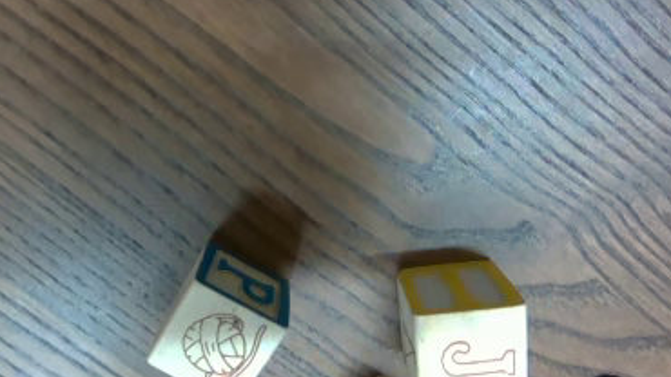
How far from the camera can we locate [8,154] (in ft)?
0.562

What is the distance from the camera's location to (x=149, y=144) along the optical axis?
6.82 inches

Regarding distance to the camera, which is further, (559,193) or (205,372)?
(559,193)

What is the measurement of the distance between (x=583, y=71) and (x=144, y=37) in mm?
125

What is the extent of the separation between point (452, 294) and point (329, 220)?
42mm

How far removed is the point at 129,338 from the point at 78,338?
18 millimetres

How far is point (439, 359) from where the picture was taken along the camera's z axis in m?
0.163

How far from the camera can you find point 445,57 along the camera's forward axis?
0.172 m

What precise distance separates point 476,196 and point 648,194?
0.166 feet

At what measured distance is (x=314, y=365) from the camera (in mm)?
198

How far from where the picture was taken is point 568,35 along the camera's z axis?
0.172 metres

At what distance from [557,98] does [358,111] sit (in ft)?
0.186

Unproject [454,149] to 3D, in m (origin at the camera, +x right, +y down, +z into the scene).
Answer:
(0.034, -0.011, 0.179)

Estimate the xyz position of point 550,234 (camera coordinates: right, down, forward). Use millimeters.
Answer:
(65, 14, 189)

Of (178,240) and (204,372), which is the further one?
(178,240)

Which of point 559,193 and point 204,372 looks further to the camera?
point 559,193

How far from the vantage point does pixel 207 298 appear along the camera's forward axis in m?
0.156

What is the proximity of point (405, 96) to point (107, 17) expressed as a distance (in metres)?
0.088

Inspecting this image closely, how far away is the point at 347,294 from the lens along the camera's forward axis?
19.1 centimetres

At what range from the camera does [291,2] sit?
0.541 feet

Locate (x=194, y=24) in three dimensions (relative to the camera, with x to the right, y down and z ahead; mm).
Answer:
(-40, -47, 165)
